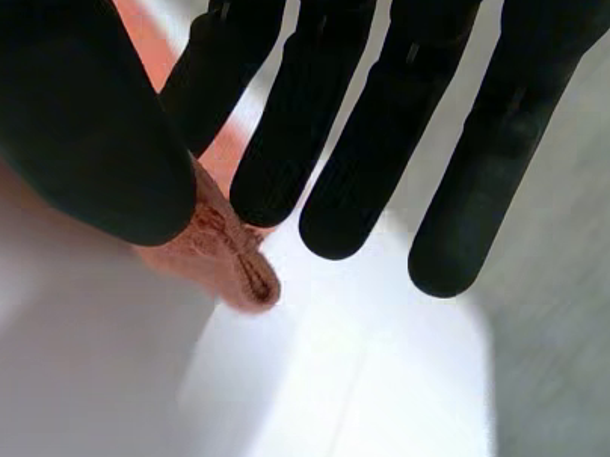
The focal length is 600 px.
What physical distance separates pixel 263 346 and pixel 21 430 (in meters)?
0.142

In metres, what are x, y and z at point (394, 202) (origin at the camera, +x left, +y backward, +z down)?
(-0.091, -0.623, -0.025)

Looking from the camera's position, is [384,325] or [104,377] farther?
[384,325]

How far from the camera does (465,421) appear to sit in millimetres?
431

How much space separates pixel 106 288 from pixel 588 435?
64.1 centimetres

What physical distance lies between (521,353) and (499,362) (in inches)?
1.10

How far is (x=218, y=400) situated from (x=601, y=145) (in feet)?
1.476

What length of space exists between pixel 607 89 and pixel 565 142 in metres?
0.053

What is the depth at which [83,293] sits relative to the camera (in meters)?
0.240

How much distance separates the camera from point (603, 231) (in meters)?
0.591

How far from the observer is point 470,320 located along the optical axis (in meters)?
0.574

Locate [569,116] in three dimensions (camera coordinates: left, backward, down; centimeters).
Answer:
(-23.3, -55.3, -9.8)

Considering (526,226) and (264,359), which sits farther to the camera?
(526,226)

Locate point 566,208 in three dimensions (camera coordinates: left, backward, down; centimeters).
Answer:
(-24.8, -58.7, -1.8)

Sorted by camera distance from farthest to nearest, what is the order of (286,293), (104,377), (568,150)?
(568,150) → (286,293) → (104,377)

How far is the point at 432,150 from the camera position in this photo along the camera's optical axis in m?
0.594

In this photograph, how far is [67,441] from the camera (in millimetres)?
194

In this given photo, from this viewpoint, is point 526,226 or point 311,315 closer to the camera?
point 311,315

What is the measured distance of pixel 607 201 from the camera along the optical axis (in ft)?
1.888

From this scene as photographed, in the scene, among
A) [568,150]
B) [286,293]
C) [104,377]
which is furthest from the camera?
[568,150]

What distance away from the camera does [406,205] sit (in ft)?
2.037

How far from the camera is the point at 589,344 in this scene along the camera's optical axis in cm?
64.5

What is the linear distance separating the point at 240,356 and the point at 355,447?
8.2 centimetres
